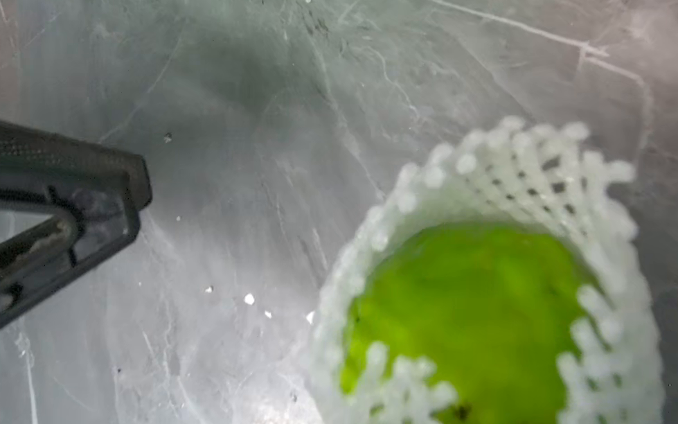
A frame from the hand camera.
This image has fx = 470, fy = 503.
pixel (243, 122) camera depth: 0.221 meters
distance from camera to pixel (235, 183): 0.217 meters
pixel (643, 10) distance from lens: 0.164 meters
